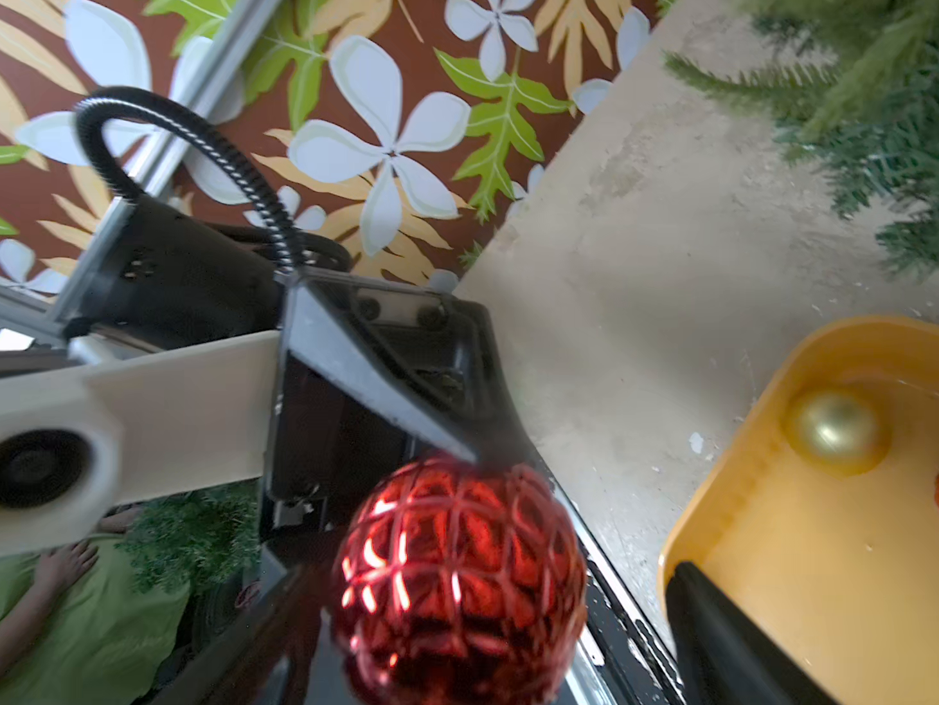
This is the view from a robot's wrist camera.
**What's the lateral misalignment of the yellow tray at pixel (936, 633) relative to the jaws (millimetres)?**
Right by 260 mm

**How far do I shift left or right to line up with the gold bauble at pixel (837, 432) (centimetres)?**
Right by 22.4 cm

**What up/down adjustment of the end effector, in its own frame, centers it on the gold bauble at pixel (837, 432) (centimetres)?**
Down by 8.7 cm

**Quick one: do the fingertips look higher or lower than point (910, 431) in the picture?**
Lower

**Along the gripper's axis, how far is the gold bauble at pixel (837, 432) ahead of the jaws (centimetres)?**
16.6 cm

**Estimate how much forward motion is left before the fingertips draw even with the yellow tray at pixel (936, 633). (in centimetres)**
9.4 cm

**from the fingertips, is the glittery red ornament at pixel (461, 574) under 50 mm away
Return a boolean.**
True

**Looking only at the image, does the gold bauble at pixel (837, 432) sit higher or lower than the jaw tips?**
Higher

